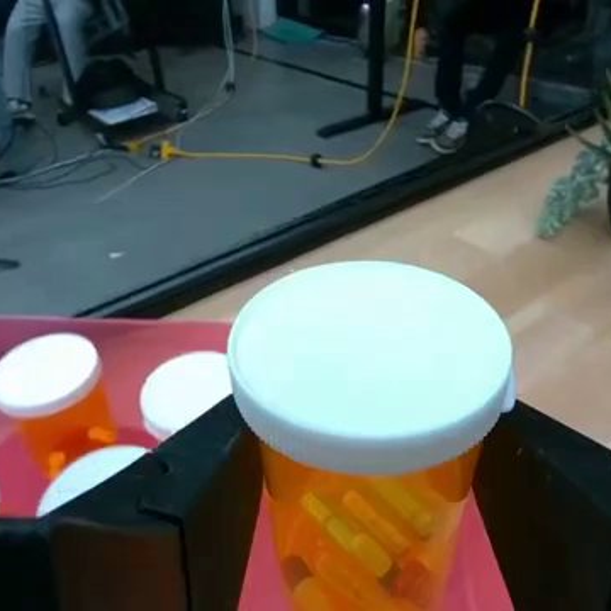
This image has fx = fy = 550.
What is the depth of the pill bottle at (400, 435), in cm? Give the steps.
Real size ≈ 3.2 cm
Edges: (260, 440), (487, 432)
Apparent size = √((487 − 260)² + (440 − 432)²) = 227 px
Depth = focal length × real size / apparent size = 550 × 3.2 / 227 = 7.8 cm
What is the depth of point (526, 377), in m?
0.31
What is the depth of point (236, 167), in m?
2.50
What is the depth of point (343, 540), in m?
0.09
